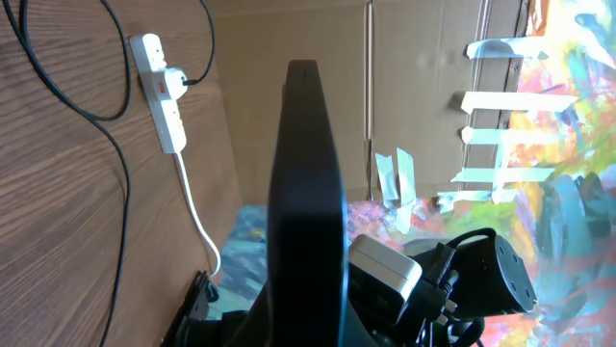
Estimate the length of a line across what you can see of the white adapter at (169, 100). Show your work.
True span ≈ 20.3 cm
Opposite edges: (149, 34), (184, 146)
Span in the image = √((184 − 149)² + (146 − 34)²) = 117 px
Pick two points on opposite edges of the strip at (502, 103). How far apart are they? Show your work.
True span ≈ 34.4 cm
Opposite edges: (462, 103), (573, 103)
Span in the image = 573 − 462 = 111 px
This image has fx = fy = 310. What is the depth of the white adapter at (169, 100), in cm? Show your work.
Distance = focal length × true span ÷ span in the image = 310 × 20.3 ÷ 117 = 53.8 cm
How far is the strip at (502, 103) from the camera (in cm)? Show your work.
Distance = focal length × true span ÷ span in the image = 310 × 34.4 ÷ 111 = 96.1 cm
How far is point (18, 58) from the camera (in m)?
0.317
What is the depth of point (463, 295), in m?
0.235
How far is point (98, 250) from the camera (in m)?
0.409
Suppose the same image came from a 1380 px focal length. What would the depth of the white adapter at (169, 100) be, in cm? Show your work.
Distance = focal length × true span ÷ span in the image = 1380 × 20.3 ÷ 117 = 239.4 cm
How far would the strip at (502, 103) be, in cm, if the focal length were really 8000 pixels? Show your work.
Distance = focal length × true span ÷ span in the image = 8000 × 34.4 ÷ 111 = 2479.3 cm
